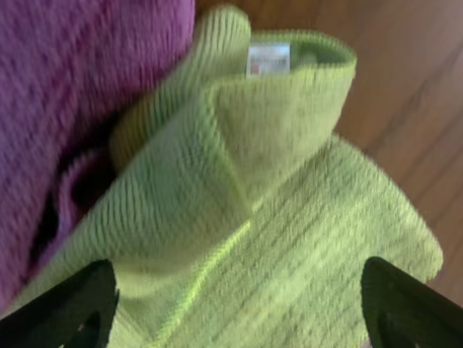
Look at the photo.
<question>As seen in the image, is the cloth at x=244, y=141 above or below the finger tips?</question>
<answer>In the image, the cloth at x=244, y=141 is above the finger tips.</answer>
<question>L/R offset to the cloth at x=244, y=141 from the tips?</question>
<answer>Maybe 0.003 m to the right.</answer>
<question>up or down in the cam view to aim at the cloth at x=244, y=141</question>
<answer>Shift up, then it points at the cloth at x=244, y=141.</answer>
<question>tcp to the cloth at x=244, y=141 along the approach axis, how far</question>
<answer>Roughly 0.029 m ahead of the tips.</answer>
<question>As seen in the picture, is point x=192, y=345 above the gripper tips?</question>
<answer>No.</answer>
